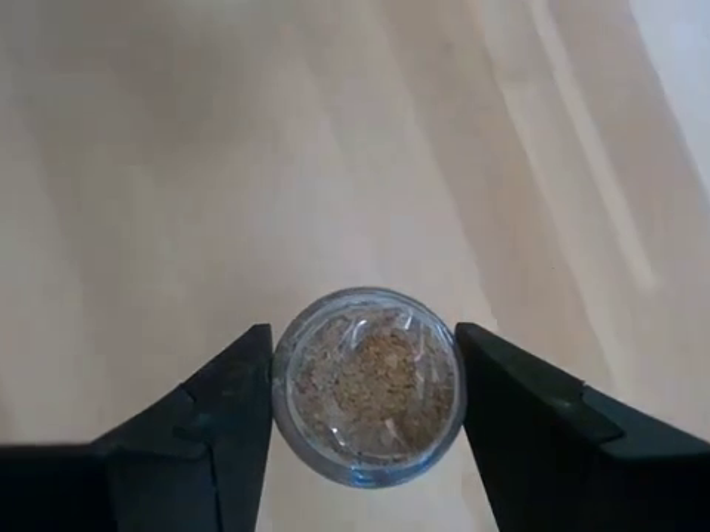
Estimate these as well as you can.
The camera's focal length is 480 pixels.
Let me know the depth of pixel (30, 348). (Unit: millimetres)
212mm
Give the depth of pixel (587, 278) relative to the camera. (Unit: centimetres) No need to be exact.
26cm
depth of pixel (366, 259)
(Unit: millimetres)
242mm
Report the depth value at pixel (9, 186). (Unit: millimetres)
217mm
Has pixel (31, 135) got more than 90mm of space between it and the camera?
yes
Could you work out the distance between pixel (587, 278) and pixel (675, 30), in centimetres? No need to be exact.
15cm
